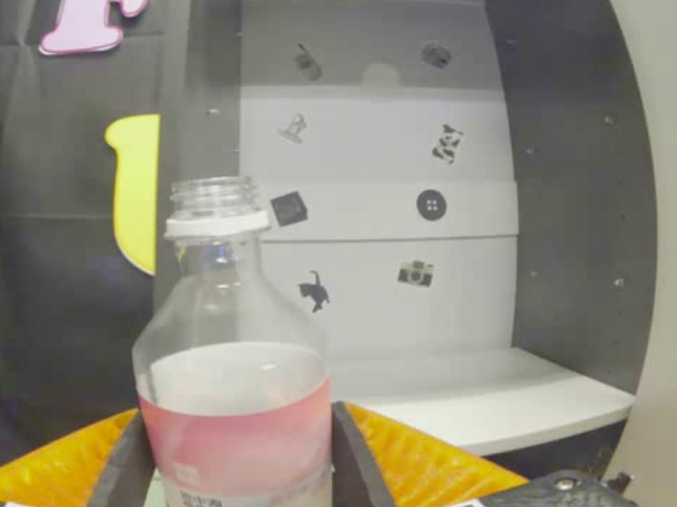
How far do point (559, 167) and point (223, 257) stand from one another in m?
0.480

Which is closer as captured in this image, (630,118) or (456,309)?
(630,118)

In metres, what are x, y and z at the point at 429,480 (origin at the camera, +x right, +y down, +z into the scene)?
(0.027, 0.069, 0.107)

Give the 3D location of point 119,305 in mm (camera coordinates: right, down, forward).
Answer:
(-399, 122, 773)

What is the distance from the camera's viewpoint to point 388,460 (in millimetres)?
119

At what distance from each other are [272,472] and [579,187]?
1.510ft

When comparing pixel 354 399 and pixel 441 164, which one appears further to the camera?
pixel 441 164

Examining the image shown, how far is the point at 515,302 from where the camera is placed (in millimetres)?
603

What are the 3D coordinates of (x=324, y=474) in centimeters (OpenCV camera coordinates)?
(0.0, 8.5, 13.8)

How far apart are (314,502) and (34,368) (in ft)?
2.854

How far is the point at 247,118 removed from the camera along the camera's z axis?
0.564 metres

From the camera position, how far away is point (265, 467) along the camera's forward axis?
118mm

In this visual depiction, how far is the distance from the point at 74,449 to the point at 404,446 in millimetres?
97

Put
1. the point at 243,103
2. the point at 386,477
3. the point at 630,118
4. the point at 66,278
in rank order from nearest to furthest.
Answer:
the point at 386,477, the point at 630,118, the point at 243,103, the point at 66,278

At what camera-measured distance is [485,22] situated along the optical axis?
1.970 ft

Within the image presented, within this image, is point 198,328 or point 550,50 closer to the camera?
point 198,328

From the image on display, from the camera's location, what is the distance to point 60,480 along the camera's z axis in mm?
93

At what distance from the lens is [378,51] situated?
0.584 m

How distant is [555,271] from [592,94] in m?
0.231

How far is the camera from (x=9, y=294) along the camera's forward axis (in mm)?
725

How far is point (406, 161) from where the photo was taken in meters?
0.585

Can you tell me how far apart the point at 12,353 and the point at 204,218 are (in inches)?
35.54

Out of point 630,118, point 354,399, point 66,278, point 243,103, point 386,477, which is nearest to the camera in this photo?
point 386,477
